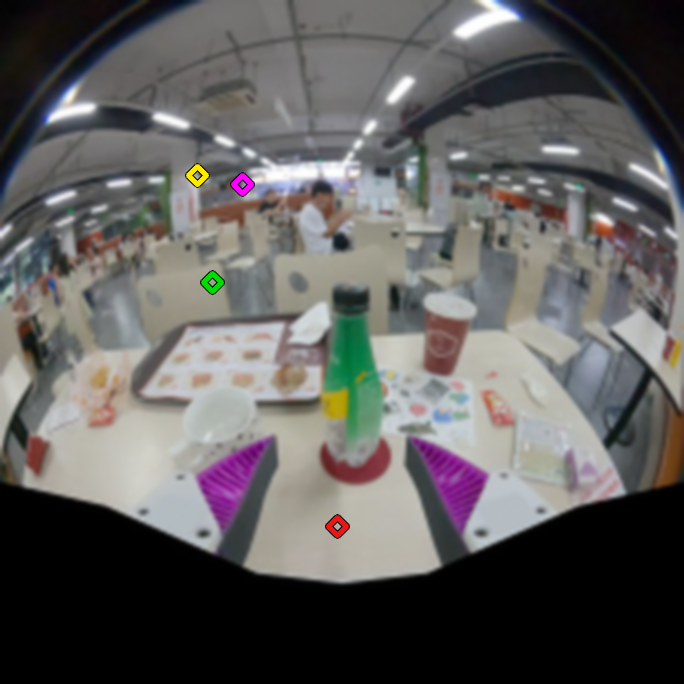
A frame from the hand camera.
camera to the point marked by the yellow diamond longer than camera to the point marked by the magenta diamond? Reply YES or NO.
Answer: NO
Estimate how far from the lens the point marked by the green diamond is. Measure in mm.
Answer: 763 millimetres
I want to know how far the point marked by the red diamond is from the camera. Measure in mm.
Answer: 228 millimetres
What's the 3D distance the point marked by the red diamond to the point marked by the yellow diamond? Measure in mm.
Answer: 7556 millimetres
